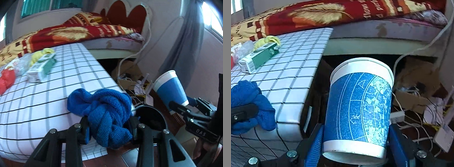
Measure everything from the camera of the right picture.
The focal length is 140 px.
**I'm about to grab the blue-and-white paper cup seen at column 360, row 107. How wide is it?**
52 millimeters

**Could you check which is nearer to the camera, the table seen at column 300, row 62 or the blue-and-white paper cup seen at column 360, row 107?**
The blue-and-white paper cup

